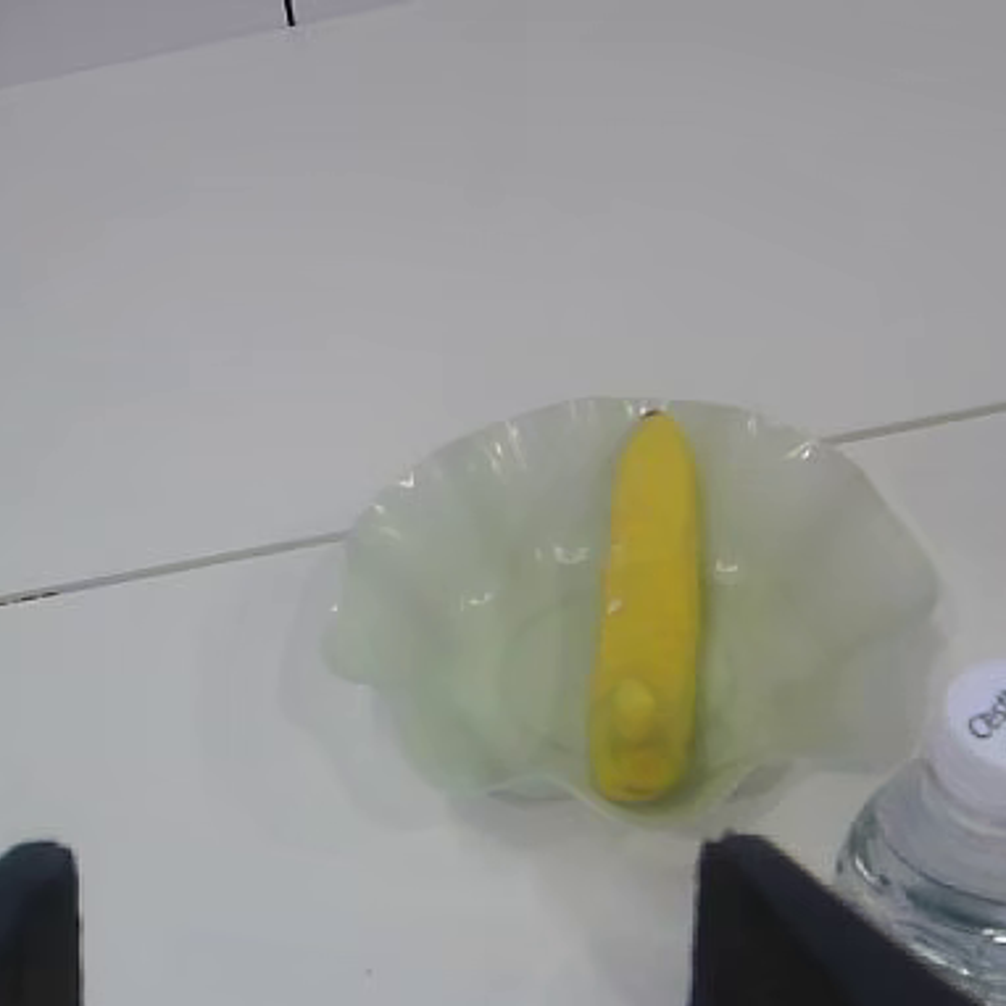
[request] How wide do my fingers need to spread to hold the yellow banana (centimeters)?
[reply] Probably around 3.5 cm.
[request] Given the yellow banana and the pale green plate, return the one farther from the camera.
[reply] The pale green plate, by depth.
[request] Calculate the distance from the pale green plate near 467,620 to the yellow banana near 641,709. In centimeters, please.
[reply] Straight line: 15.4 cm.
